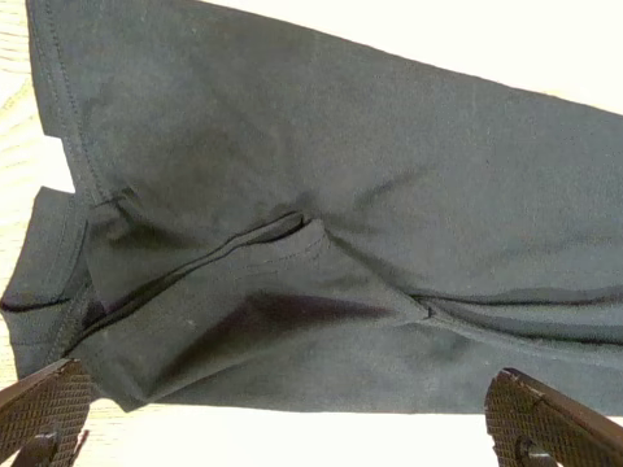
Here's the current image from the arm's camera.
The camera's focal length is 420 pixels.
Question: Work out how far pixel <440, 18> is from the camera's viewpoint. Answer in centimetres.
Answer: 23 centimetres

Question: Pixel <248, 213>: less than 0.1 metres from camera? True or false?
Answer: False

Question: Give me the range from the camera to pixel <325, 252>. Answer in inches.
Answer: 10 inches

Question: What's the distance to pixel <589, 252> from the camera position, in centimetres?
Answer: 26 centimetres

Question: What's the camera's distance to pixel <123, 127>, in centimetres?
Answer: 22 centimetres

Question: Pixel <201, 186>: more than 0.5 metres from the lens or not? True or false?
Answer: False

